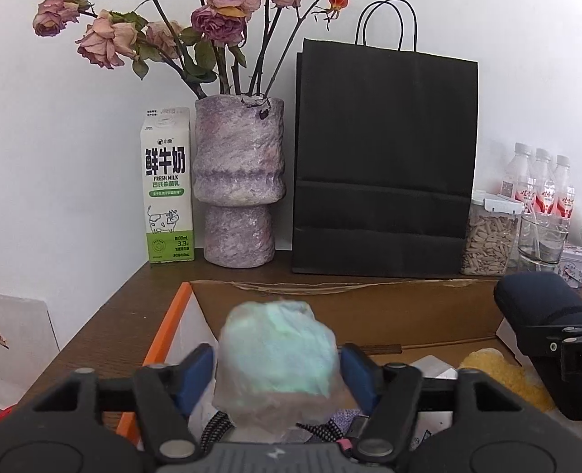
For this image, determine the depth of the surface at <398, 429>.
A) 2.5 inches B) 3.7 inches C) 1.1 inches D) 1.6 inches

A

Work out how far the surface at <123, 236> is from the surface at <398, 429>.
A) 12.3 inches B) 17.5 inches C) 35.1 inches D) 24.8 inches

D

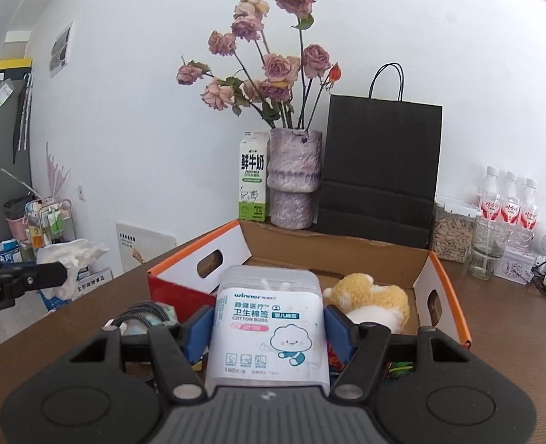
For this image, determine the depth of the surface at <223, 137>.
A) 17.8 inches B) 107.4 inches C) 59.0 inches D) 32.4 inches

D

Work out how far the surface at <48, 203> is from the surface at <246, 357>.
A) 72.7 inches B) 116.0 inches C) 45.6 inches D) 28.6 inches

A

